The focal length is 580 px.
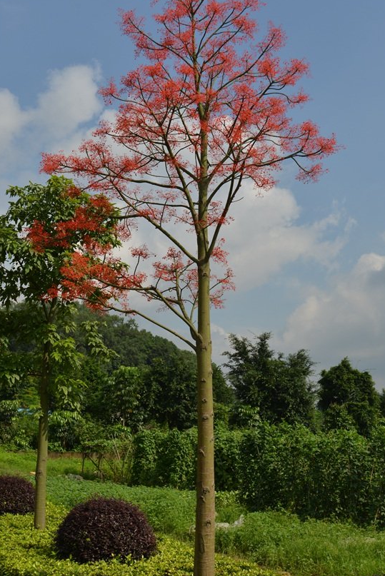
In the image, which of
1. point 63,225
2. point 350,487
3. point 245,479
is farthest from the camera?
point 245,479

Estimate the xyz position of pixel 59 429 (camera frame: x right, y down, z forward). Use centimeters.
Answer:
(-749, 795, 3294)

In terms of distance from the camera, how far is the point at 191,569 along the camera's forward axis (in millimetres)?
7392

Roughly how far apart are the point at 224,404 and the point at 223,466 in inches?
855

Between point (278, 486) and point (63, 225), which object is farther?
point (278, 486)

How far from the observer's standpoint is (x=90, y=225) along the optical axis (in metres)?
7.77

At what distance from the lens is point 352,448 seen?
12535 millimetres

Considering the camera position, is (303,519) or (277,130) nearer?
(277,130)

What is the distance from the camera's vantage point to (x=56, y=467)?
82.9 ft

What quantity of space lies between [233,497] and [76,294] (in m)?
10.2

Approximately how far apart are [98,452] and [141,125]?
18.1 metres

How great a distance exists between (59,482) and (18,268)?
9.14m

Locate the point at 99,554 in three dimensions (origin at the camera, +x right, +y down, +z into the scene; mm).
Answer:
(-1230, 3526, 7809)

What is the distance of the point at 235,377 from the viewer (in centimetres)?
3733

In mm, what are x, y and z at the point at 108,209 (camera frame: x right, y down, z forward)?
(-1141, -1065, 7774)

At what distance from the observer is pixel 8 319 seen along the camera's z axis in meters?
11.2

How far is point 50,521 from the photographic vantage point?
35.0ft

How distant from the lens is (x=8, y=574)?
25.2 ft

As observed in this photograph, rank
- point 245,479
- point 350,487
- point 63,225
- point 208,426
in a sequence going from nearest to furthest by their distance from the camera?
point 208,426 → point 63,225 → point 350,487 → point 245,479

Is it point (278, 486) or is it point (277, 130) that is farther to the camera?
point (278, 486)

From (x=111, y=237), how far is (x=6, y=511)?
5.69 meters

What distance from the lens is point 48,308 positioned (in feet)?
37.3

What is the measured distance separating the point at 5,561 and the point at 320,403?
32.4m
